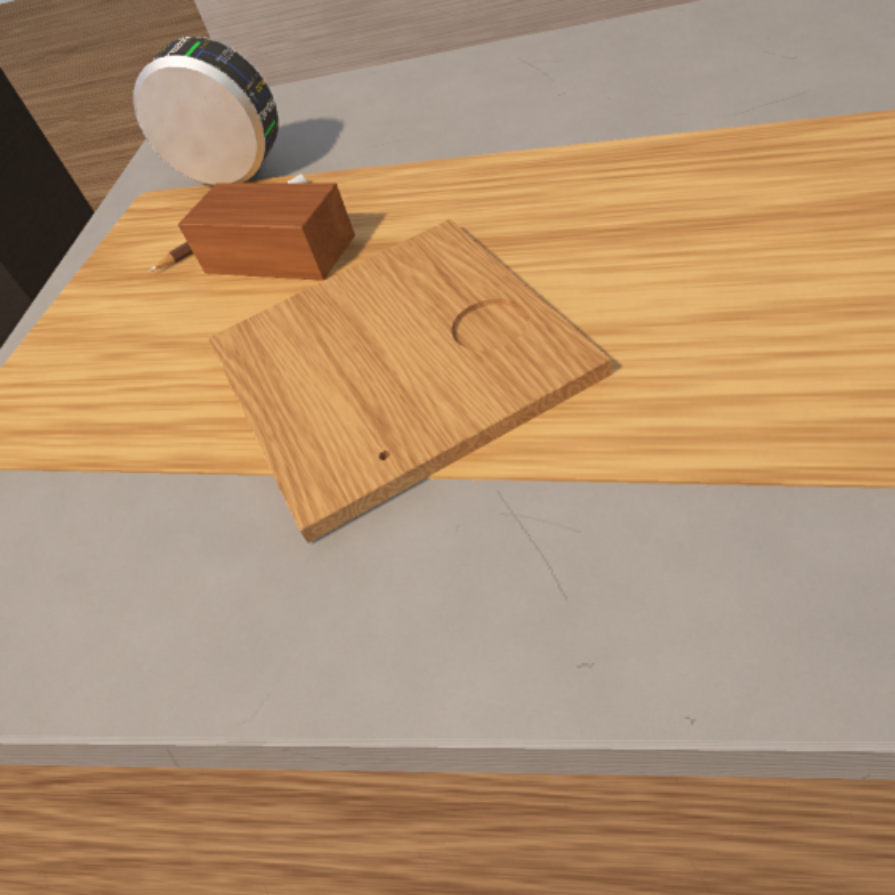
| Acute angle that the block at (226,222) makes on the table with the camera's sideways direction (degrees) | 21 |
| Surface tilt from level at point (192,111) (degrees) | 90 |
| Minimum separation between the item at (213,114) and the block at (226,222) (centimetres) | 5.3 |
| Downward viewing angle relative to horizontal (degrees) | 47 |
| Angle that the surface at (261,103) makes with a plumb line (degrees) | 5 |
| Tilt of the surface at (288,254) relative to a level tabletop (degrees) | 90 |
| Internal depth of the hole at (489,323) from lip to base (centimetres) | 0.3 |
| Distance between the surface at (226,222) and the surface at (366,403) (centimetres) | 15.4 |
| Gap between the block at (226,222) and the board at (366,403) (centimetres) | 1.3 |
